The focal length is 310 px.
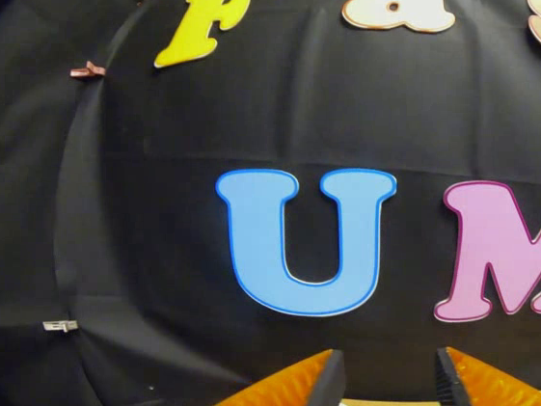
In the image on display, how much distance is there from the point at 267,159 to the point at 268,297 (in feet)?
0.969

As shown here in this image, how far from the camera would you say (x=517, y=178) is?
402 mm

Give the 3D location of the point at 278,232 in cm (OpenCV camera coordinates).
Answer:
(1.3, 6.2, 57.0)

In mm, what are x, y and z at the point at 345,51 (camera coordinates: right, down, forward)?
(120, -336, 525)

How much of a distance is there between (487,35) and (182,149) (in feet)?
2.240

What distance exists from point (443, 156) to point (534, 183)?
0.598ft

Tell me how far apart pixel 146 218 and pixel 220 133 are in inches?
10.84

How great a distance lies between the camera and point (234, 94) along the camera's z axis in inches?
23.68

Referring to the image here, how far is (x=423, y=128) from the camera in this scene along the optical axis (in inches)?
18.49

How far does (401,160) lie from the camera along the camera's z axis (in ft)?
1.591

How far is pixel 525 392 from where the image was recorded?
2.04 inches

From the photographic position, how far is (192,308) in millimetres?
655

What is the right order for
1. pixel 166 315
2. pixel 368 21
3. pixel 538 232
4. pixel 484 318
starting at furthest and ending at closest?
1. pixel 166 315
2. pixel 368 21
3. pixel 484 318
4. pixel 538 232

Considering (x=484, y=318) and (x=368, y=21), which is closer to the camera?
(x=484, y=318)

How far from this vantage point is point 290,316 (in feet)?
1.892

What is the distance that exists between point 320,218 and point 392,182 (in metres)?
0.145

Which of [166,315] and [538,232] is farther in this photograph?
[166,315]

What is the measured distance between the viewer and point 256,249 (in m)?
0.587

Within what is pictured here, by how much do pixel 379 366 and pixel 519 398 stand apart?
60.0 cm

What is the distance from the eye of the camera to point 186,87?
0.644 meters

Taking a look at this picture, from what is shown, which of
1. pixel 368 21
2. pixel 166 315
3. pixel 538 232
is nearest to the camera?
pixel 538 232

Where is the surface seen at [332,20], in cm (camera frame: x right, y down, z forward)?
(8.8, -43.6, 54.1)

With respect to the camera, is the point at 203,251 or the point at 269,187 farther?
the point at 203,251
